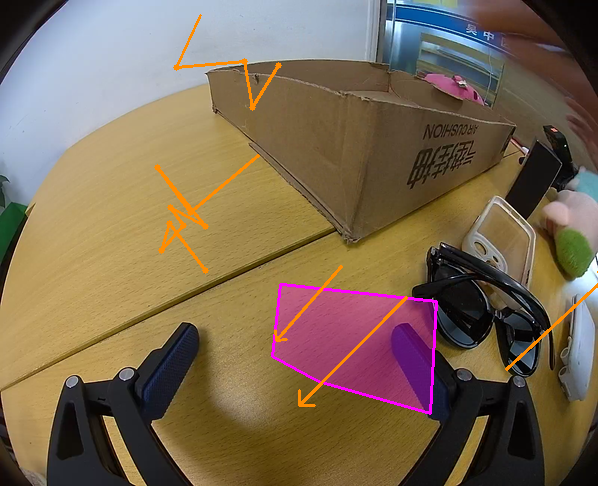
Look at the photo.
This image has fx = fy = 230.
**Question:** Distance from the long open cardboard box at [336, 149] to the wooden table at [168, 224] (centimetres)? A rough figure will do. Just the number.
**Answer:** 14

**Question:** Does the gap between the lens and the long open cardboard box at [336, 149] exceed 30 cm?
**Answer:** no

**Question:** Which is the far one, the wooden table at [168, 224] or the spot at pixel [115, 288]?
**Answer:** wooden table at [168, 224]

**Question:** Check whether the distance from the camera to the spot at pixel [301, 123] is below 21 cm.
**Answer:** yes

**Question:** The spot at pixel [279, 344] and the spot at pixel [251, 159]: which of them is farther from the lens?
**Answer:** spot at pixel [251, 159]

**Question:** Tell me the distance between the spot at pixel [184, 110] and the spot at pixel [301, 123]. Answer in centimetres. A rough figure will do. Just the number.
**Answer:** 40

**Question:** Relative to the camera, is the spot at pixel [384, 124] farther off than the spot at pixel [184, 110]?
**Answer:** no

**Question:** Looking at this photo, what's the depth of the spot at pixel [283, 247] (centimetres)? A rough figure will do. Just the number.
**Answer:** 15

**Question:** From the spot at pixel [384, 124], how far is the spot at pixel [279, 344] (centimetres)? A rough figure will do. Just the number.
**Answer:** 12

